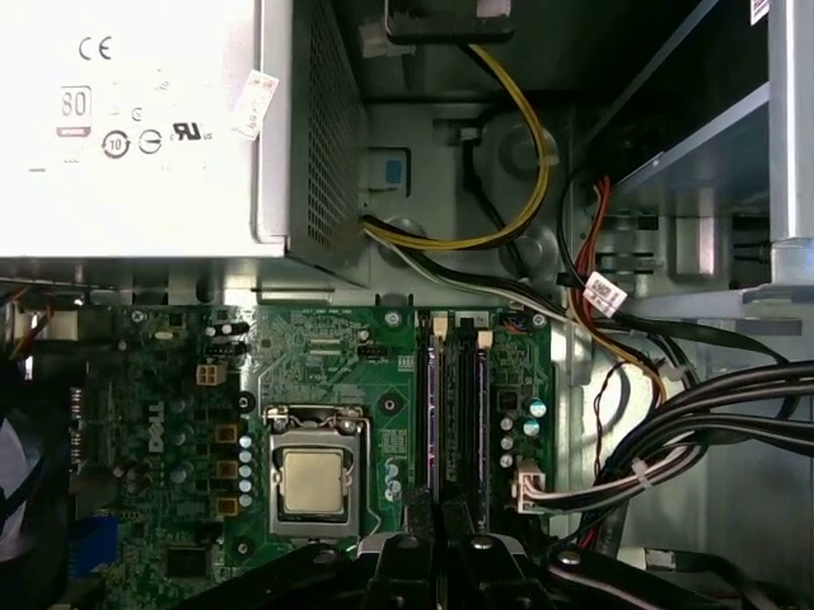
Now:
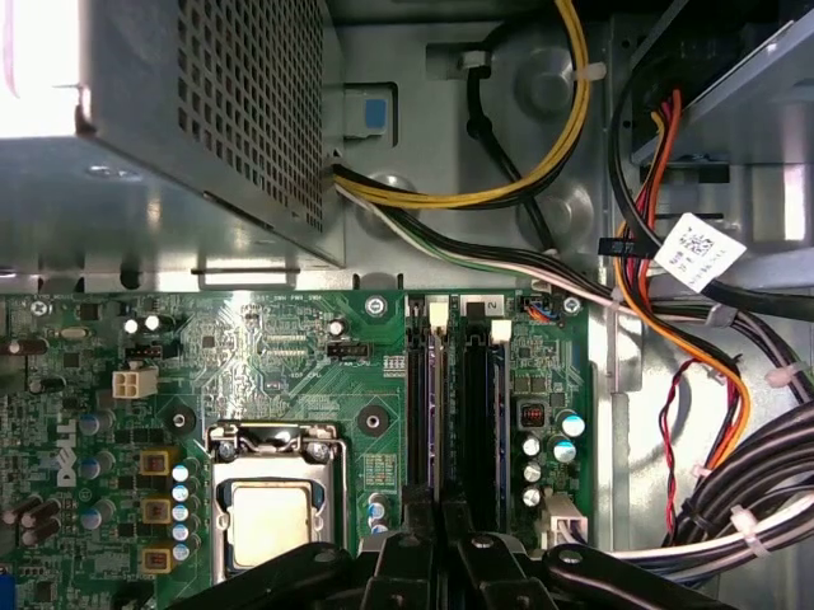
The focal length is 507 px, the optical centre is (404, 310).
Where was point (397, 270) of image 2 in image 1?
[408, 290]
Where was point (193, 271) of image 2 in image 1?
[252, 289]
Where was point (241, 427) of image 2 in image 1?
[290, 408]
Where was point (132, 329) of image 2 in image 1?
[211, 333]
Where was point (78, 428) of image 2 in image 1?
[166, 408]
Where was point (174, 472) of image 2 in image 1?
[241, 440]
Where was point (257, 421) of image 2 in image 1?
[302, 403]
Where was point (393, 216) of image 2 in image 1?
[407, 253]
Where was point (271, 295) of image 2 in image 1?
[314, 309]
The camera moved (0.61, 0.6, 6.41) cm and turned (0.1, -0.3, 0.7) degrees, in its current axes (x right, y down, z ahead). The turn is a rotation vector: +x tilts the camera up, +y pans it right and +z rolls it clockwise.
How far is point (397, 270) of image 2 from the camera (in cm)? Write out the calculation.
In image 1: (408, 290)
Lens distortion: small
Corrected for the turn = (408, 290) rotated by (-0.1, 0.3, -0.7) degrees = (410, 291)
Parallax in y = 291 − 270 = 21 px
Pixels from centre = 291 − 310 = -19 px
Depth = (focal length × move down − pixels from centre × move ahead) ÷ parallax = (507 × 0.6 − (-19) × 6.41) ÷ 21 = (304.2 − (-121.79)) ÷ 21 = 425.99 ÷ 21 = 20.3 cm
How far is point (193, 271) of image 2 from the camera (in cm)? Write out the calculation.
In image 1: (252, 289)
Lens distortion: small
Corrected for the turn = (252, 289) rotated by (-0.1, 0.3, -0.7) degrees = (255, 292)
Parallax in x = 255 − 193 = 62 px
Pixels from centre = 255 − 404 = -149 px
Depth = (focal length × move right − pixels from centre × move ahead) ÷ parallax = (507 × 0.61 − (-149) × 6.41) ÷ 62 = (309.27 − (-955.09)) ÷ 62 = 1264.36 ÷ 62 = 20.4 cm
